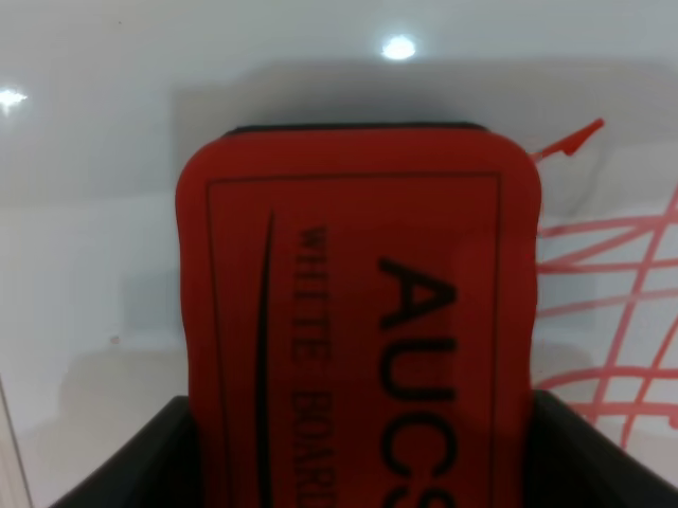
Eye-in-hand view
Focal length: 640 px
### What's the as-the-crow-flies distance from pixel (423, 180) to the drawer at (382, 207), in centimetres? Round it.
No drawer in view, so I can't say.

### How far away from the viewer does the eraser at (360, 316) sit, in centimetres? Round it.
I'd estimate 9cm.

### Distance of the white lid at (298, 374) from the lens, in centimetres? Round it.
I can't spot any white lid.

